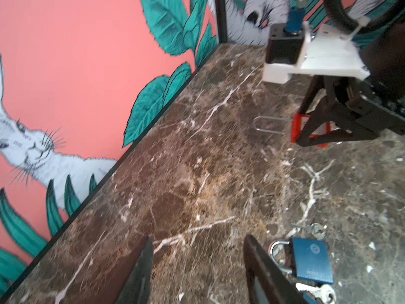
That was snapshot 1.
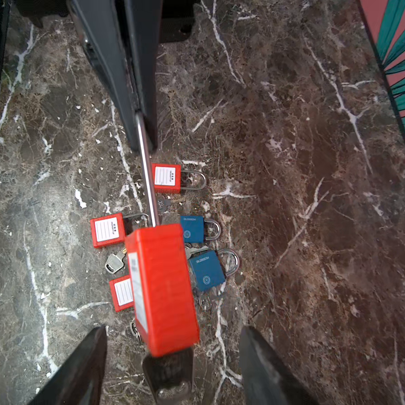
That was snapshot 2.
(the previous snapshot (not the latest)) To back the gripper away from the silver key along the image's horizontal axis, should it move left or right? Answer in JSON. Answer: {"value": "left"}
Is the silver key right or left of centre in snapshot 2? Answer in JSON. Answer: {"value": "left"}
